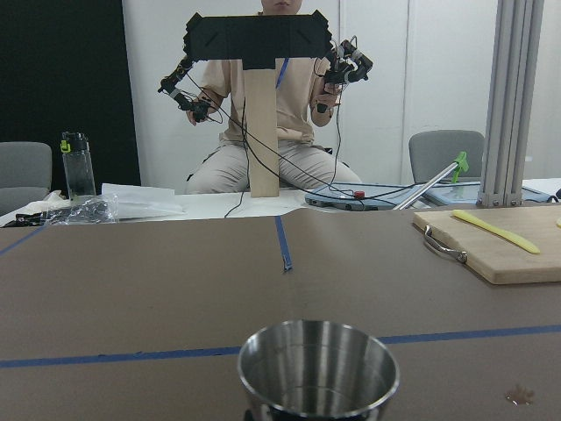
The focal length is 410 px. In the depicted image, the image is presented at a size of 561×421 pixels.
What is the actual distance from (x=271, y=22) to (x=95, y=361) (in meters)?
1.103

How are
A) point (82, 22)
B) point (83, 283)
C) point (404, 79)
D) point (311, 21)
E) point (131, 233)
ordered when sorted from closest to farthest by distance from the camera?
1. point (83, 283)
2. point (131, 233)
3. point (311, 21)
4. point (82, 22)
5. point (404, 79)

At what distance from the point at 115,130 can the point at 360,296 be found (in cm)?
228.1

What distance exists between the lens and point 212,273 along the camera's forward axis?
48.5 cm

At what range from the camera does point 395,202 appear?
1087 millimetres

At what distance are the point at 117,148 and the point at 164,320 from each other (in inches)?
87.93

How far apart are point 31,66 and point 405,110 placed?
7.270 feet

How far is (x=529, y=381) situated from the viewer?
0.285 meters

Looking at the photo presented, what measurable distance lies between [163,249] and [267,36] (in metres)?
0.860

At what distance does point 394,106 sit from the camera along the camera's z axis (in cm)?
261.1

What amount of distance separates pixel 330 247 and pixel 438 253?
13.9 centimetres

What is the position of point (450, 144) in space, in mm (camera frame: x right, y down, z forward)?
(874, -353, 2097)

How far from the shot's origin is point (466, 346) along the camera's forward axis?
328 millimetres

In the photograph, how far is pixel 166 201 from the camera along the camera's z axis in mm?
1180

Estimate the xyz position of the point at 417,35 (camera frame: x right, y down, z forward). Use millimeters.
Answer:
(842, -1092, 2507)

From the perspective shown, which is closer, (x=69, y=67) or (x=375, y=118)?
(x=69, y=67)

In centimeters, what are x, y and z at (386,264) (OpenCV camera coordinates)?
(12.8, 6.3, 49.5)

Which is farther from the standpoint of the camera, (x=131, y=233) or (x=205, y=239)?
(x=131, y=233)

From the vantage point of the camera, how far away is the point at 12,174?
86.78 inches

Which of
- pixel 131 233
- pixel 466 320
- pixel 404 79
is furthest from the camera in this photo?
pixel 404 79

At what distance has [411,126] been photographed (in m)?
2.653

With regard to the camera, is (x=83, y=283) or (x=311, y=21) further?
(x=311, y=21)

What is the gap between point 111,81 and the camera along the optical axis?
230.2 cm
